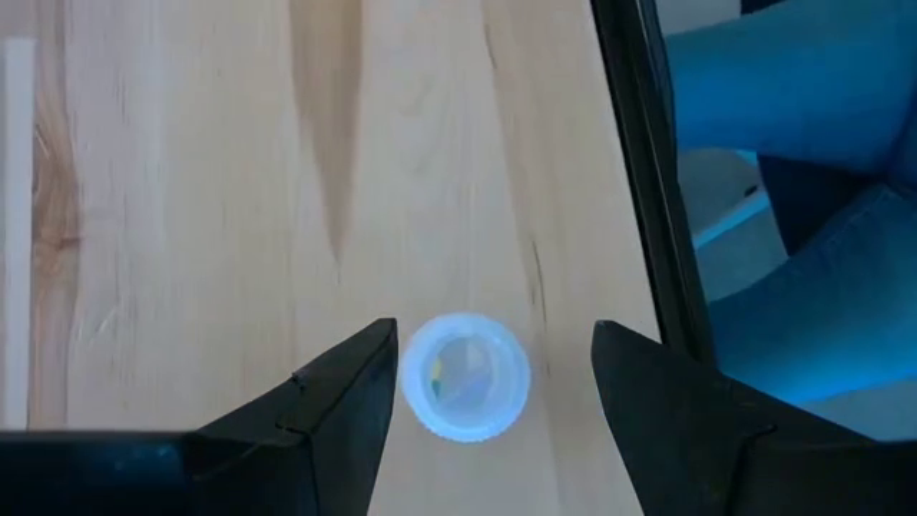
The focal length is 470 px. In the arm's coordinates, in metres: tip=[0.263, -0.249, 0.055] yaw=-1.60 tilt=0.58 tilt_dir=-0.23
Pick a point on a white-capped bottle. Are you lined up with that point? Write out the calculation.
White-capped bottle: pixel (464, 376)
Where the gripper would land: (500, 344)
Error right in the picture ≈ -0.008 m
Error up in the picture ≈ -0.007 m
Picture right, in the arm's axes = (cos(yaw), sin(yaw)) = (cos(-1.60), sin(-1.60)) = (-0.029, -1.000)
Picture up, in the arm's axes = (-sin(yaw), cos(yaw)) = (1.000, -0.029)
Move = error right * picture right + error up * picture up = -0.008 * (-0.029, -1.000) + (-0.007) * (1.000, -0.029) = (-0.007, 0.008) m
Goal = tip + move = (0.263, -0.249) + (-0.007, 0.008) = (0.256, -0.241) m
Distance to move = sqrt((-0.007)^2 + 0.008^2) = 0.011 m
Lined up (within 0.02 m)? 0.011 < 0.02, so yes
